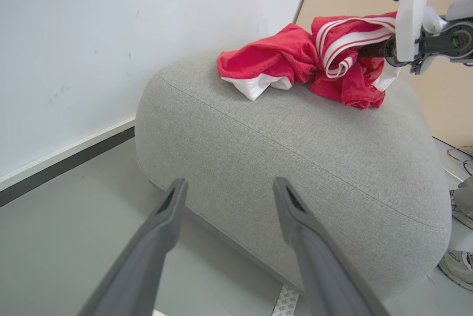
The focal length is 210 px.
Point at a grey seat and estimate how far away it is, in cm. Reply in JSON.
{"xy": [295, 144], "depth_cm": 30.1}
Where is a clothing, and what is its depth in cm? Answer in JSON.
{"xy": [295, 61], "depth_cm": 30.0}
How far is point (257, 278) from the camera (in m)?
0.488
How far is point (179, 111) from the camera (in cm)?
34.6
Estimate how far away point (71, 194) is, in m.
0.522
